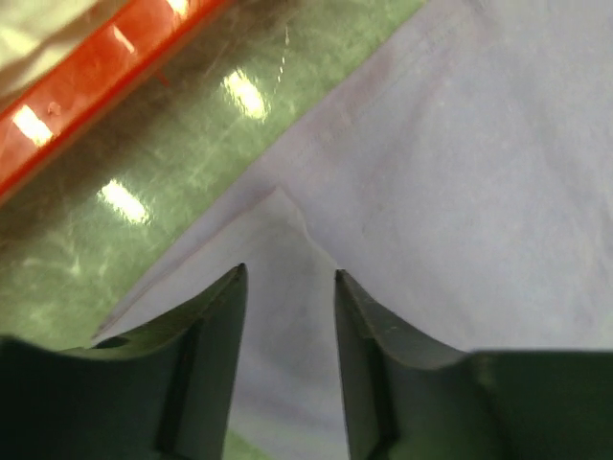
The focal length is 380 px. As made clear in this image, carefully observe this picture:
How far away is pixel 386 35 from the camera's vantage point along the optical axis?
0.611ft

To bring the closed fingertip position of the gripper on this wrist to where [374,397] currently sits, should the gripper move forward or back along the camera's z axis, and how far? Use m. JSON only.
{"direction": "back", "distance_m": 0.088}

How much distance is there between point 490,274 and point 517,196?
50 millimetres

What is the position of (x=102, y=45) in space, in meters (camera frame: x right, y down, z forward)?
(-0.052, -0.048, 0.095)

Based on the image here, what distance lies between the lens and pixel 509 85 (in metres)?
0.208

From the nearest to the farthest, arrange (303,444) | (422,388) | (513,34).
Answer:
1. (422,388)
2. (513,34)
3. (303,444)

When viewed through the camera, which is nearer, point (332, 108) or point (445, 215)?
point (332, 108)

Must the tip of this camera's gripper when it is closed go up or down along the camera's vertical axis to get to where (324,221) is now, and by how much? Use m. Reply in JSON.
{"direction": "up", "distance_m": 0.023}

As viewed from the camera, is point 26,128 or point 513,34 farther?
point 513,34

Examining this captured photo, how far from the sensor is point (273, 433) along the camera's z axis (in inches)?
8.75

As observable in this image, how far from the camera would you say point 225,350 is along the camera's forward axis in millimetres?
110

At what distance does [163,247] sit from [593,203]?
0.263 metres

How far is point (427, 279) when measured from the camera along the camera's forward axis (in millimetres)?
223

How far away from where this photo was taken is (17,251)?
0.170 metres

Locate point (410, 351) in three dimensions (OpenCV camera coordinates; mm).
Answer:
(21, 23, 73)

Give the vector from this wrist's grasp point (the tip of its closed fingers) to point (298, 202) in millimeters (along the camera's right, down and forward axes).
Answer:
(2, -33, 45)

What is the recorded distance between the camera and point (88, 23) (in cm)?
12.6

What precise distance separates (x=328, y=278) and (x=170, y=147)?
0.105 m

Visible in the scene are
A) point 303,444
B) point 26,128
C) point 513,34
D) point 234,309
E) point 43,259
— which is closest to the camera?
point 26,128

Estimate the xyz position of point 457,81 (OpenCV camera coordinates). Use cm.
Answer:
(8.2, -8.1, 20.0)

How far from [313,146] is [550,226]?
0.162 metres

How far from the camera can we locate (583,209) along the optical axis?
0.782ft

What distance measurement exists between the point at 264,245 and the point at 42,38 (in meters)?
0.121

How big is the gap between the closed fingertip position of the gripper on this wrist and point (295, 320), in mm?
68

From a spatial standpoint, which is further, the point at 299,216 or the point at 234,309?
the point at 299,216

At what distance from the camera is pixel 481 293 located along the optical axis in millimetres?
234

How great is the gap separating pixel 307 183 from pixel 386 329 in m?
0.117
